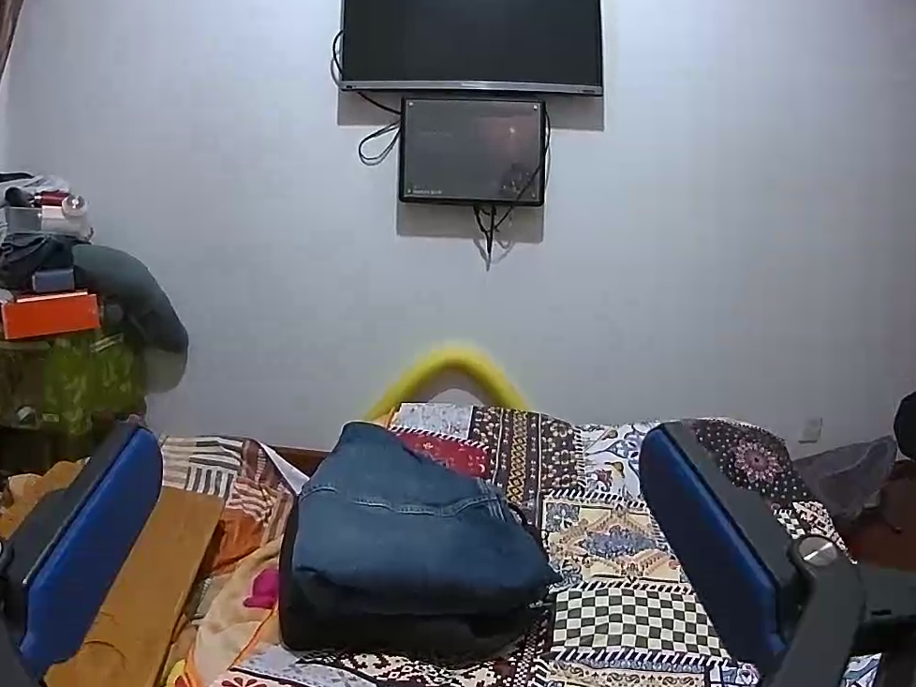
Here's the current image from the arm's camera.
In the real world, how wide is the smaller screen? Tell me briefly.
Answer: Something like 0.38 metres.
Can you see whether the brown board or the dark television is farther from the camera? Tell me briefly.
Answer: The dark television is further away.
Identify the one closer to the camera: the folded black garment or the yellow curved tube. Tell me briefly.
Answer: The folded black garment is nearer.
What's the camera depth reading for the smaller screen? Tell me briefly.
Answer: Roughly 1.49 metres.
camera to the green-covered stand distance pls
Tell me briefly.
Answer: About 1.31 metres from the camera.
